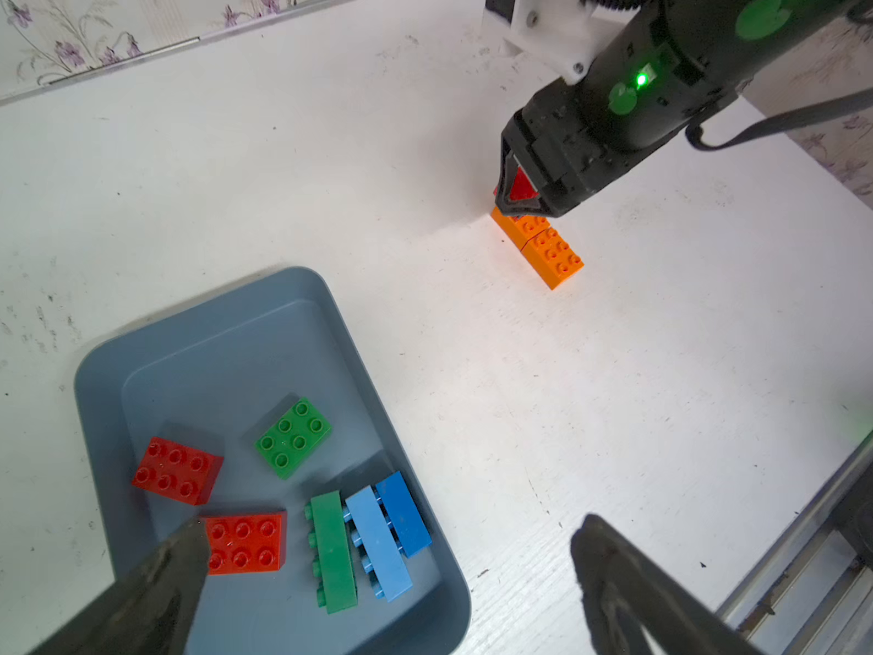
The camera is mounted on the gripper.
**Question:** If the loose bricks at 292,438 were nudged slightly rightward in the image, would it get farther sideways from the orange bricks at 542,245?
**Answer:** no

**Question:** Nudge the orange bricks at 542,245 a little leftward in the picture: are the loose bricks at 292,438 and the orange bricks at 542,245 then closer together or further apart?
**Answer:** closer together

